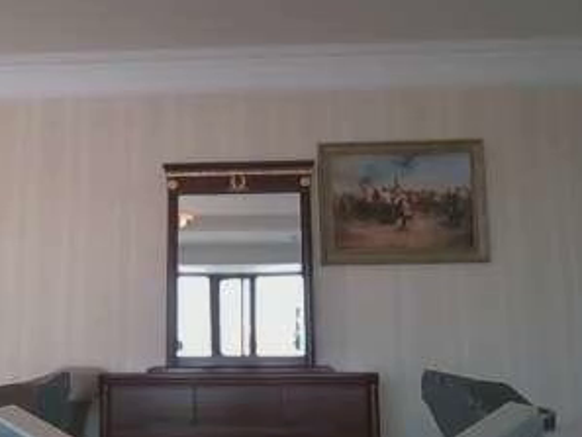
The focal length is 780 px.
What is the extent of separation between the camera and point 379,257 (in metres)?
3.850

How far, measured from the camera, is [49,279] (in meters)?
3.770

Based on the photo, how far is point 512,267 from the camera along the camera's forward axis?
387.7cm

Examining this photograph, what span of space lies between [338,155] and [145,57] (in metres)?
1.125

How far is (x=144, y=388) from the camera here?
3.223 meters

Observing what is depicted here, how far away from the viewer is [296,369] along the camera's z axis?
357.1 centimetres

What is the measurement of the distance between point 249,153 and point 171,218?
52.2 cm

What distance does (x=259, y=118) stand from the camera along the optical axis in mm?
3966

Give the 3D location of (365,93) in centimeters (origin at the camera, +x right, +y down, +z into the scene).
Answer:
(37.3, -64.0, 401.0)

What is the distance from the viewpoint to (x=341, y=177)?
3.910 m

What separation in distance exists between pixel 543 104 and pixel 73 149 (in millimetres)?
2397

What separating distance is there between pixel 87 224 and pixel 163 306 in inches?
22.59

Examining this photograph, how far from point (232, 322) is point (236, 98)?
1145 millimetres

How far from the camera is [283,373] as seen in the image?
3.271m

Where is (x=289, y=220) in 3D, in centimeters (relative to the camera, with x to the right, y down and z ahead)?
(-1.6, 1.0, 383.2)

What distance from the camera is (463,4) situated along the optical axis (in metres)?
3.604

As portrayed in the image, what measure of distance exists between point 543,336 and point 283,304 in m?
1.243

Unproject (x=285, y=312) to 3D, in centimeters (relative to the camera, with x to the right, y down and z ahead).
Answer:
(-3.5, 45.4, 375.5)
